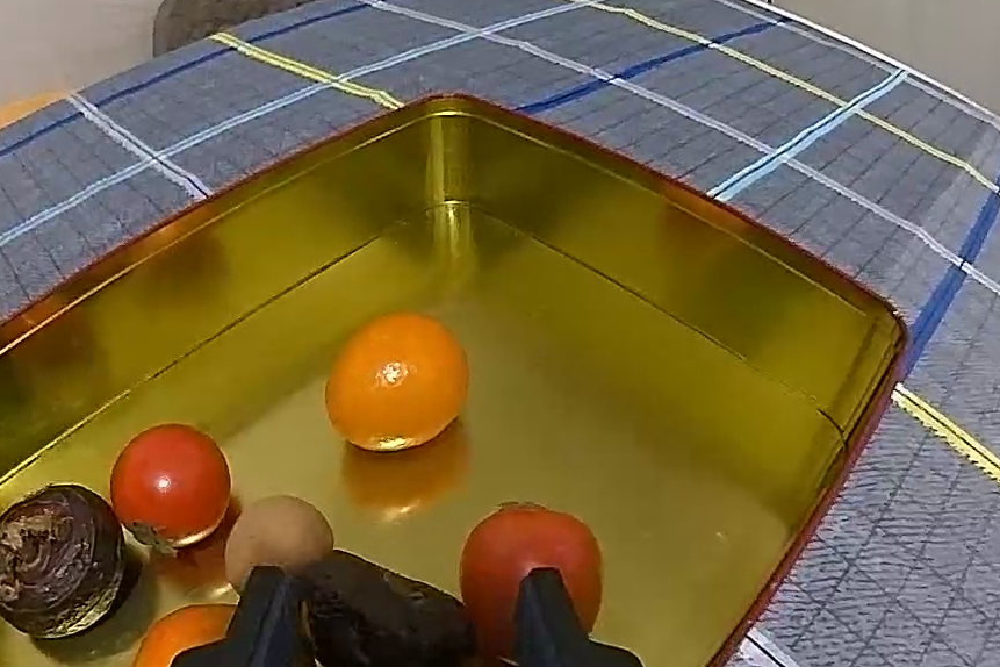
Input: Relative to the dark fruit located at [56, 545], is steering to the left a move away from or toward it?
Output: toward
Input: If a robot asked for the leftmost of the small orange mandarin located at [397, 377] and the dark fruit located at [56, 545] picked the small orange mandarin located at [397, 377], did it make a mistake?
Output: yes
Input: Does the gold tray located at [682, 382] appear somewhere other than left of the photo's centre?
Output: yes
